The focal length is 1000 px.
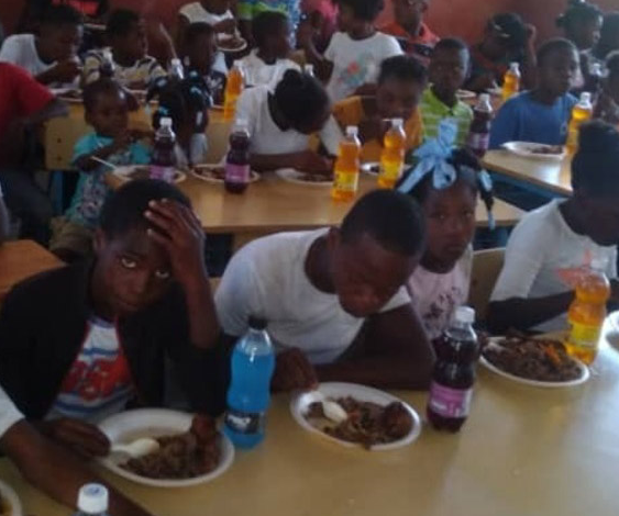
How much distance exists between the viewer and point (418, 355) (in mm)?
2343

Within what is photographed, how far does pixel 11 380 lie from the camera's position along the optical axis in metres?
2.07

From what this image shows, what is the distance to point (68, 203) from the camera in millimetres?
4679

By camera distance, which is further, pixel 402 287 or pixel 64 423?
pixel 402 287

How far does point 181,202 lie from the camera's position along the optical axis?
207cm

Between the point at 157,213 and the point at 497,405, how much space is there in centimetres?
87

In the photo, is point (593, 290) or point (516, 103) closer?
point (593, 290)

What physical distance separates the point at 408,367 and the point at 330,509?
2.05 feet

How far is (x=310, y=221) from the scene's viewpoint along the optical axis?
3.58m

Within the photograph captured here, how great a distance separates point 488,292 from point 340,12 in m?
3.35

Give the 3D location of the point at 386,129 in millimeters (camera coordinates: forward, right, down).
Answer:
(4578, 343, -581)

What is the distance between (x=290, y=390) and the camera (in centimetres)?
211

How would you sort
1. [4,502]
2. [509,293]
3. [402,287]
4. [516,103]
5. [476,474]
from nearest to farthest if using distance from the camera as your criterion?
1. [4,502]
2. [476,474]
3. [402,287]
4. [509,293]
5. [516,103]

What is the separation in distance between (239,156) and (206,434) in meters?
2.12

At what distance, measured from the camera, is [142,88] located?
203 inches

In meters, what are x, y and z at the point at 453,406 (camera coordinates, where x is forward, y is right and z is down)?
(2.04, 0.29, 0.30)

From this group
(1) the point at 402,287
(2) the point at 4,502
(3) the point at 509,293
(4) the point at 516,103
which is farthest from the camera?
(4) the point at 516,103

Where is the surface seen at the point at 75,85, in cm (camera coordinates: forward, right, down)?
(510, -120, -89)

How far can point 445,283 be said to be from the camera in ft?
9.25

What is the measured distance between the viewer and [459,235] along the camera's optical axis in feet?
8.89

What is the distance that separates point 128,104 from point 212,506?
8.55 feet

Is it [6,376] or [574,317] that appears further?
[574,317]

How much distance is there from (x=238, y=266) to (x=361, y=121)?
7.83 ft
